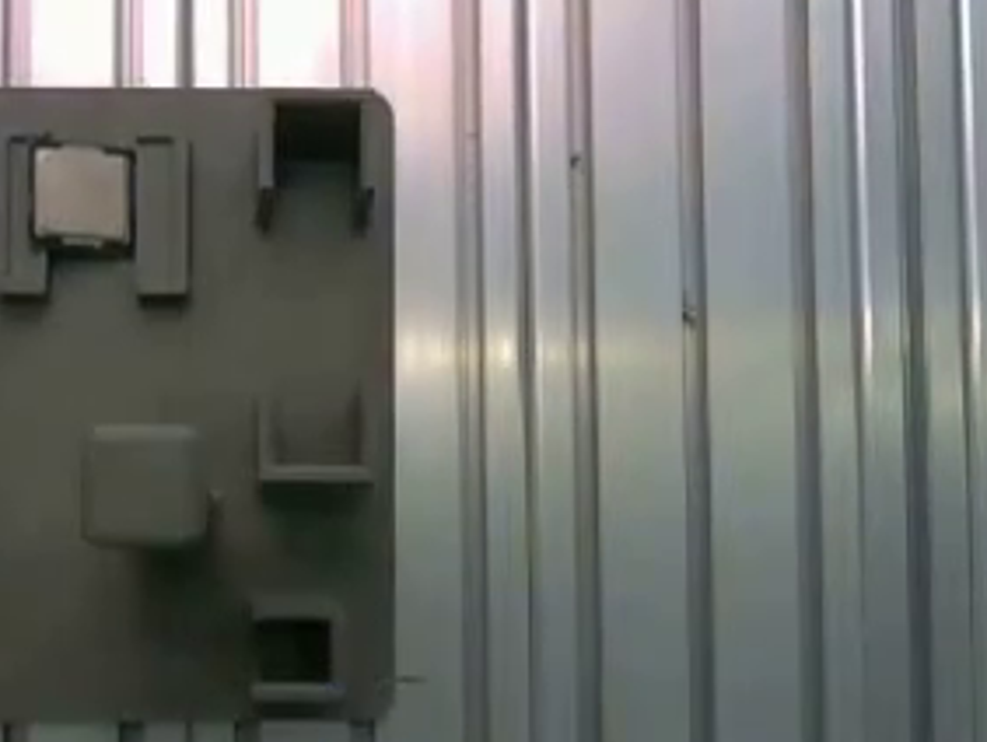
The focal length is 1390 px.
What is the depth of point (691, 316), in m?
0.494
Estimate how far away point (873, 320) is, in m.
0.492
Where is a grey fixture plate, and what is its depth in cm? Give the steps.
Position in the image: (89, 323)
Endpoints: (83, 720), (89, 93)
Apparent size = √((89 − 83)² + (720 − 93)²) = 627 px
Real size ≈ 21.5 cm
Depth = focal length × real size / apparent size = 1390 × 21.5 / 627 = 47.7 cm
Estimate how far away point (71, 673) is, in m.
0.472
